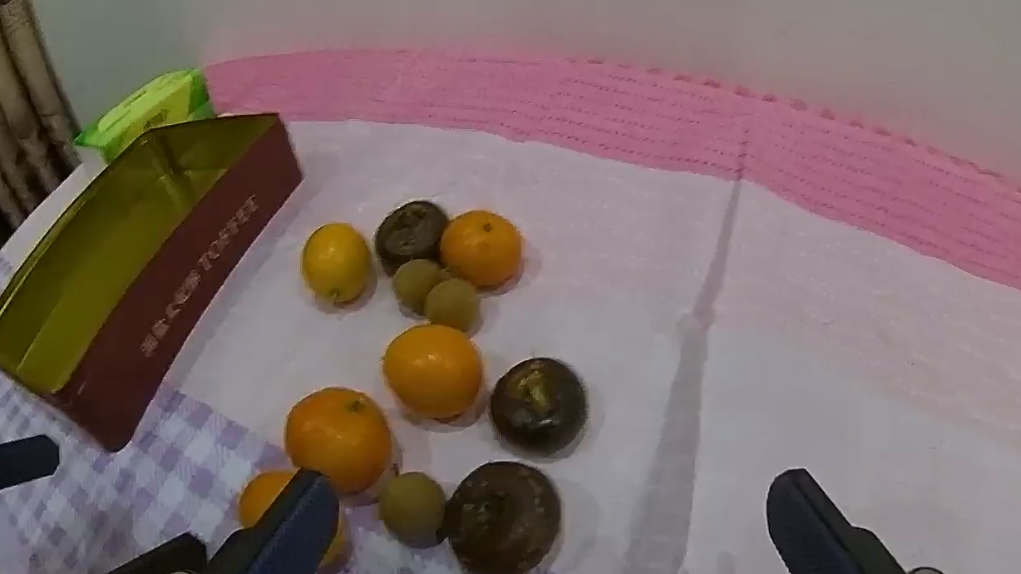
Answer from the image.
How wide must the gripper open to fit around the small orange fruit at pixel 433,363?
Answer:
3.6 centimetres
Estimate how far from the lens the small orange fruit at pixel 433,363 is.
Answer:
18.8 centimetres
